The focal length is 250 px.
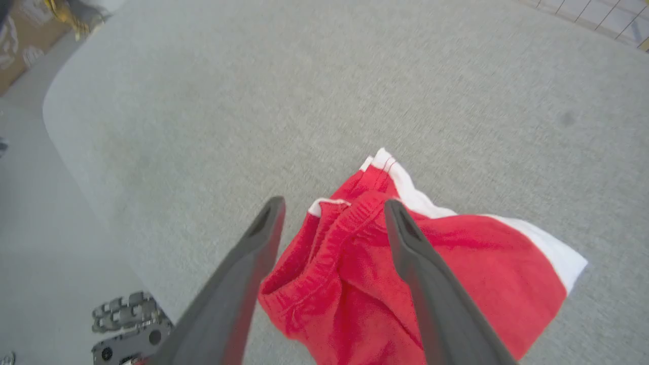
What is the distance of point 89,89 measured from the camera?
370 mm

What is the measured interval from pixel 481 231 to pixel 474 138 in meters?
0.088

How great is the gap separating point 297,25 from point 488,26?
0.681 ft

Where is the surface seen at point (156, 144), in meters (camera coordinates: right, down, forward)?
(-0.196, -0.044, 0.290)

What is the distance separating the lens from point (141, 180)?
281 millimetres

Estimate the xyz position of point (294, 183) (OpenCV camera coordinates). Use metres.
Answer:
(-0.026, 0.002, 0.222)

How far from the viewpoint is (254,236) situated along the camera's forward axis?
0.084 meters

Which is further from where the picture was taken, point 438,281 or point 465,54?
point 465,54

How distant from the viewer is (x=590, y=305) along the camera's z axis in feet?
0.500

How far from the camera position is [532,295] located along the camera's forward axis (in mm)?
136

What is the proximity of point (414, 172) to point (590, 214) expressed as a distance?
123 millimetres

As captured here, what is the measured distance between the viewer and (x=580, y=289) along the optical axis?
157 millimetres

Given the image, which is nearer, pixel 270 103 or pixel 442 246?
pixel 442 246

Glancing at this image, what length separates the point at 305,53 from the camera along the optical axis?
10.92 inches

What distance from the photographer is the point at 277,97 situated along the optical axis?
0.865 ft

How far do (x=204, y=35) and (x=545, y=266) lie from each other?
431 millimetres

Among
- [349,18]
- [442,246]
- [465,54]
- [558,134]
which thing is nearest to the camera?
[442,246]
